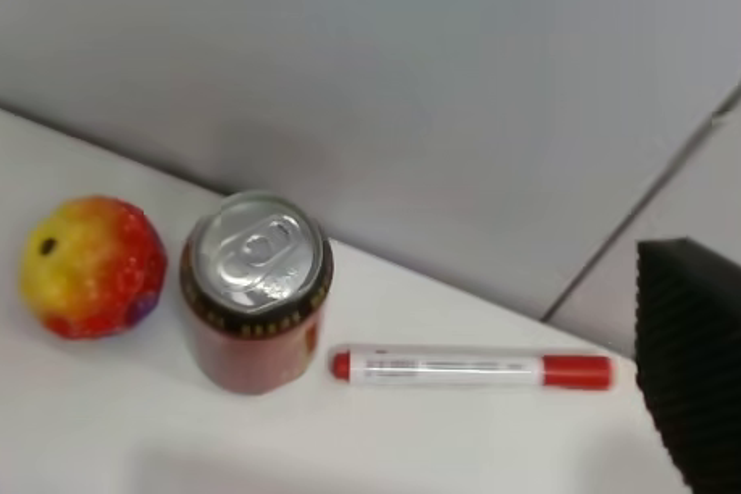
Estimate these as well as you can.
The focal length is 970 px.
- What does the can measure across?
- 6.2cm
